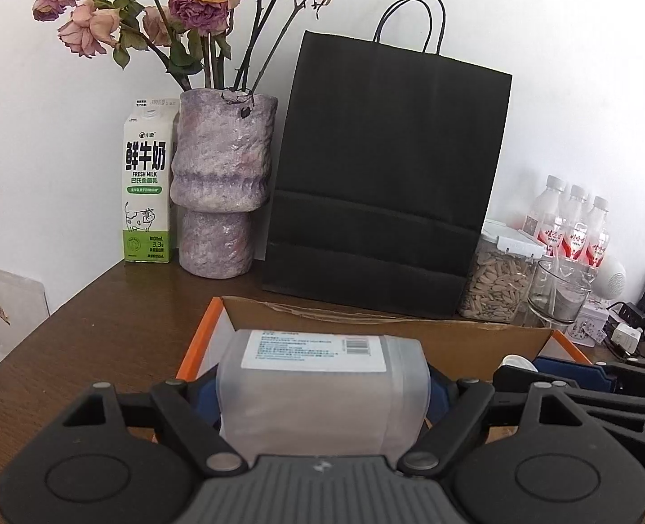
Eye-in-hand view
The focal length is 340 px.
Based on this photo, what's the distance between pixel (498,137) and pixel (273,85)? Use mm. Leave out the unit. 313
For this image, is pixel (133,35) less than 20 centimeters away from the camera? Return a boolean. False
